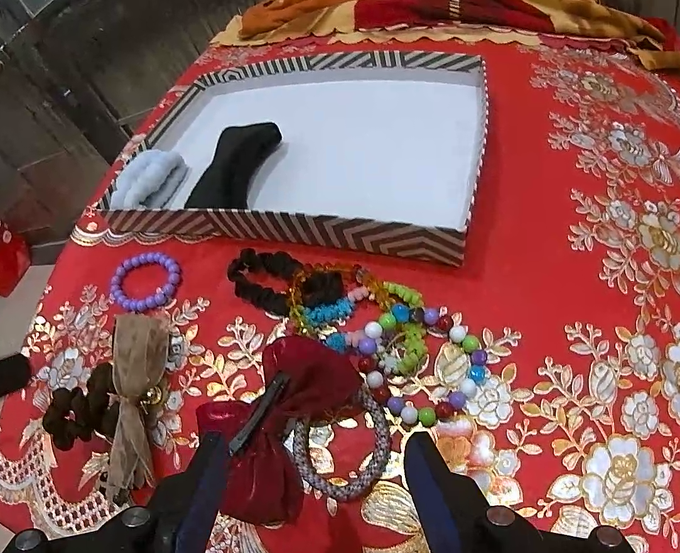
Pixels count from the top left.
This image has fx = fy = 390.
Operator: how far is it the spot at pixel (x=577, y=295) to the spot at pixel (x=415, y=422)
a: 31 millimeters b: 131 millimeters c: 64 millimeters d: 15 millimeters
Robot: b
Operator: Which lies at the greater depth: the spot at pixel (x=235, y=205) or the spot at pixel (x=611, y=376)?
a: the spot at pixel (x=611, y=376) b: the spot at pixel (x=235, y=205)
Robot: b
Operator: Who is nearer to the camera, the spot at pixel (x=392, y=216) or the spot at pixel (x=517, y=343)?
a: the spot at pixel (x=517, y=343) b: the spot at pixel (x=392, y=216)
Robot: a
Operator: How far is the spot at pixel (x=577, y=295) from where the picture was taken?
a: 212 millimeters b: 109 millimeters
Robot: a
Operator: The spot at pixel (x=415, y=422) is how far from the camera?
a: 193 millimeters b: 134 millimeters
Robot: a
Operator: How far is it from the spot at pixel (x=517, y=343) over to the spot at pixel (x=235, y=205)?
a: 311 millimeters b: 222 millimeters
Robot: b
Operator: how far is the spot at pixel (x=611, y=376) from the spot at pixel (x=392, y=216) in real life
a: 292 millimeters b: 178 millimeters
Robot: b
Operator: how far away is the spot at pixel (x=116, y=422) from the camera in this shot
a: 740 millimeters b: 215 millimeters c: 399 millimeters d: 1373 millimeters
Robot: b
